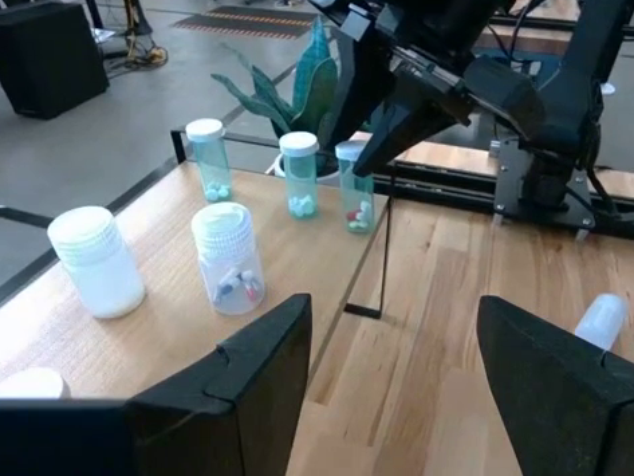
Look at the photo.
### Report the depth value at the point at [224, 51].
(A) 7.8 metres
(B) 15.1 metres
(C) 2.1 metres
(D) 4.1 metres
(D)

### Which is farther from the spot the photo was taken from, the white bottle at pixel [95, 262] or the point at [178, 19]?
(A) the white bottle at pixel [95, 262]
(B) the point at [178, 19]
(B)

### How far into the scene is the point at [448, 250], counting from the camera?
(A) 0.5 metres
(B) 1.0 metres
(A)

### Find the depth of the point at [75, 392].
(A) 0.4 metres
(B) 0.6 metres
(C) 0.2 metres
(C)

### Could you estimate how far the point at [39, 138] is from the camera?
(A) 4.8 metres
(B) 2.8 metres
(B)

